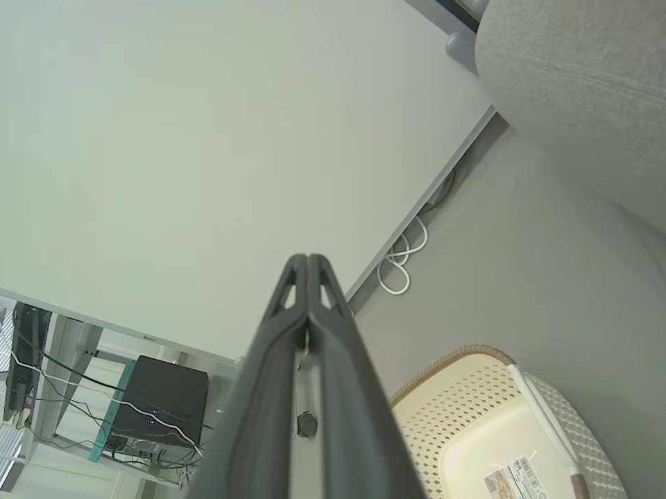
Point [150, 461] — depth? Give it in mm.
Around 1744 mm
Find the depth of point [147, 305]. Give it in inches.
Around 33.2 in
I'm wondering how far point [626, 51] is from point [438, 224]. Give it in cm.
Around 64.4 cm
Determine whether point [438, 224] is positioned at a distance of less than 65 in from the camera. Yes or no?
Yes
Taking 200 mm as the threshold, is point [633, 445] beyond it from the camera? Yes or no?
Yes
